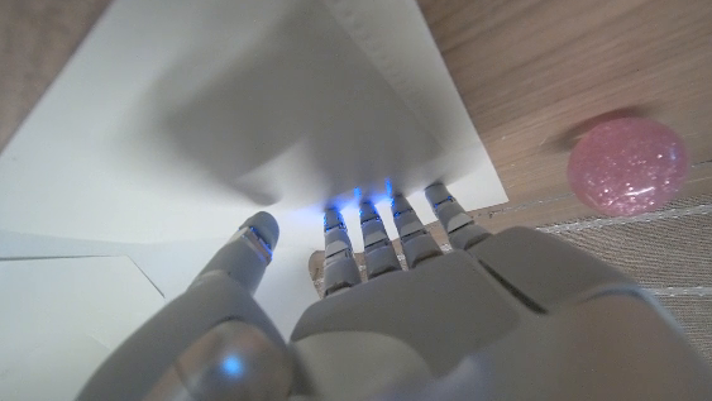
Going by depth from the camera, is pixel [225, 113] the nearer one relative to pixel [297, 20]? (yes/no)
no
Tell me the distance between the camera and pixel [663, 98]. Give it in cm.
11.3 centimetres.
For this image, determine the depth of pixel [582, 57]. Give it in cm.
Roughly 8.5 centimetres.
Can you tell how far pixel [326, 132] is from the camera in cm?
Looks like 10.3 centimetres.
7.5 centimetres — is pixel [368, 168] closer than that to the camera? (yes/no)
no
